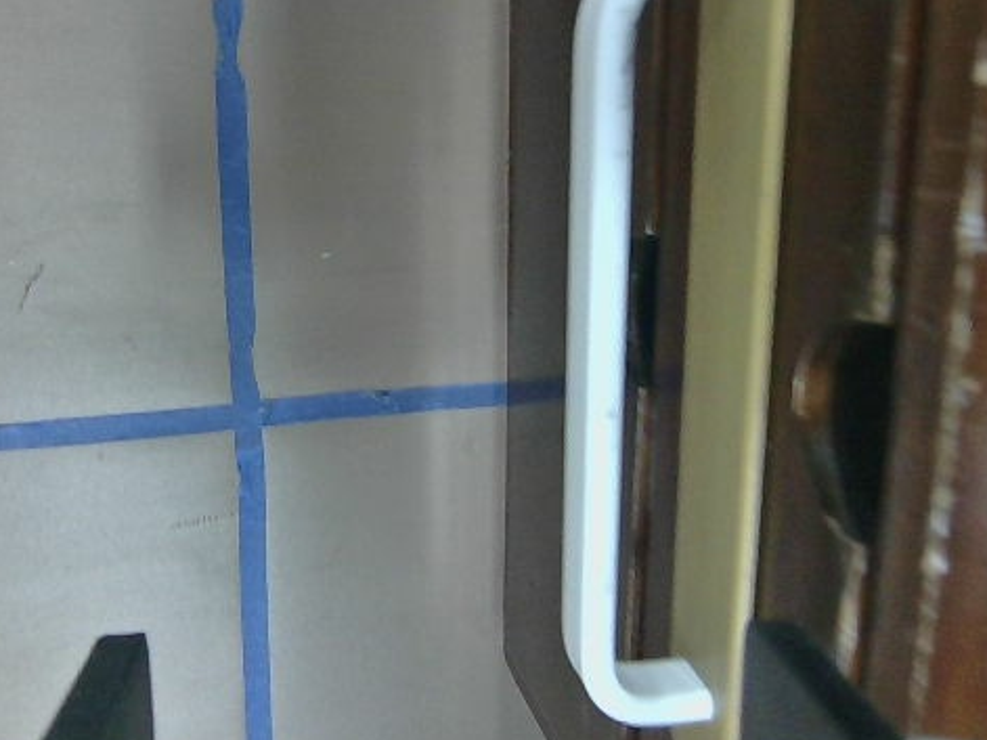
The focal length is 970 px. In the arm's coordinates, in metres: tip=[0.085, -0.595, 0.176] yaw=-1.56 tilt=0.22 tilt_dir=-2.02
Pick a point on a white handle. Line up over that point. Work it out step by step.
White handle: at (644, 694)
Going straight down, the gripper lands at: (295, 353)
Error right in the image ≈ 0.060 m
Error up in the image ≈ -0.045 m
Image right, in the arm's axes = (cos(yaw), sin(yaw)) = (cos(-1.56), sin(-1.56)) = (0.011, -1.000)
Image up, in the arm's axes = (-sin(yaw), cos(yaw)) = (1.000, 0.011)
Move = error right * image right + error up * image up = 0.060 * (0.011, -1.000) + (-0.045) * (1.000, 0.011) = (-0.044, -0.060) m
Goal = tip + move = (0.085, -0.595) + (-0.044, -0.060) = (0.041, -0.655) m
Distance to move = sqrt((-0.044)^2 + (-0.060)^2) = 0.074 m
Lined up already (within 0.02 m)? 0.074 >= 0.02, so no
